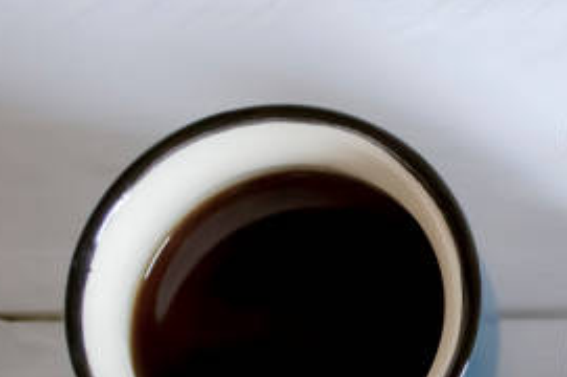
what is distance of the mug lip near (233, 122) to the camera 34.3cm
